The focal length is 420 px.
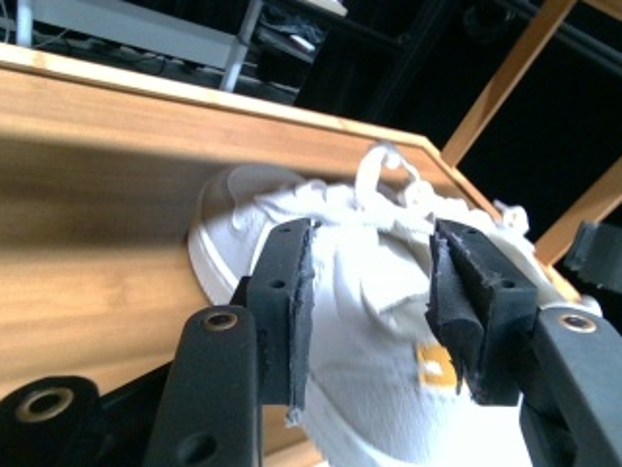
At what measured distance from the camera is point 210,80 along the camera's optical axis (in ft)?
6.458

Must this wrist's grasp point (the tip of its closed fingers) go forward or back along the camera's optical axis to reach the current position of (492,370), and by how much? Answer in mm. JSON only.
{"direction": "back", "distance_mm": 36}

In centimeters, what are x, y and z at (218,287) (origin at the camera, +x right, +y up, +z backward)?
(-3.6, -2.1, -16.7)

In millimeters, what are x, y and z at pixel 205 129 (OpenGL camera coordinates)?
(-68, 67, -277)

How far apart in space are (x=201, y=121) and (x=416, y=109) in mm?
1269

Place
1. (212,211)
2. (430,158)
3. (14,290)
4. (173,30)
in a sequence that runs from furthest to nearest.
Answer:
(173,30), (430,158), (212,211), (14,290)

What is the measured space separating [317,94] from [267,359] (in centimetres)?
152.3

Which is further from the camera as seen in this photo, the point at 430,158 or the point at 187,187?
the point at 430,158

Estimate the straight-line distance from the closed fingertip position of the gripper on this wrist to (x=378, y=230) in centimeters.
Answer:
4.1

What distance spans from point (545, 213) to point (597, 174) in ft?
0.499

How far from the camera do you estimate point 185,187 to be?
227 millimetres

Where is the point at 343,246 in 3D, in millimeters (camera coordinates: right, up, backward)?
(10, -4, -131)

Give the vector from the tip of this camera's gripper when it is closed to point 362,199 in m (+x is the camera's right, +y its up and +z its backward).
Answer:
(0.002, 0.020, -0.040)

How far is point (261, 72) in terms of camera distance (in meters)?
2.049

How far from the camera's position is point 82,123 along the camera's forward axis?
22.8 centimetres

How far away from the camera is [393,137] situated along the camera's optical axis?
1.367 feet

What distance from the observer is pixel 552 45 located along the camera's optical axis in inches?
39.79

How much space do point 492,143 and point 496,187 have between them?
0.126 metres

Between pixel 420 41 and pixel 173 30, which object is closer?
pixel 420 41

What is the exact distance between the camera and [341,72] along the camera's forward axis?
1.438 metres

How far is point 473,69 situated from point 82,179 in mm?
1324

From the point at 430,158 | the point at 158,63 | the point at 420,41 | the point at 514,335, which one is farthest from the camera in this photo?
the point at 158,63

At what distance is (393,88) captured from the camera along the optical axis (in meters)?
1.399

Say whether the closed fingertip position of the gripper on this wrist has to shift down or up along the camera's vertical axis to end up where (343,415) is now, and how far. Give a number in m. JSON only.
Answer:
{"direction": "down", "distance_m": 0.033}

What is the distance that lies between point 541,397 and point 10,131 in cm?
23.3

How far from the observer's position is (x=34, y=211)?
0.574 ft

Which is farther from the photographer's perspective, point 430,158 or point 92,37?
point 92,37
